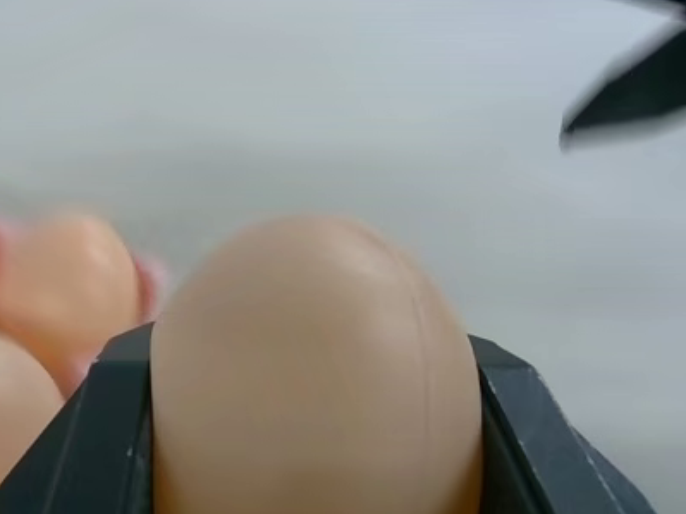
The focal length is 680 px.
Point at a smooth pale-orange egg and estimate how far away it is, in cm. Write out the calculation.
Position in the image: (317, 379)
Edge pixels: (155, 434), (480, 434)
Size in the image = 480 − 155 = 325 px
Real size ≈ 3.3 cm
Depth = focal length × real size ÷ size in the image = 680 × 3.3 ÷ 325 = 6.9 cm
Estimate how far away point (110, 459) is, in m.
0.06
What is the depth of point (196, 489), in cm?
6.9
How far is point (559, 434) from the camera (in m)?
0.07
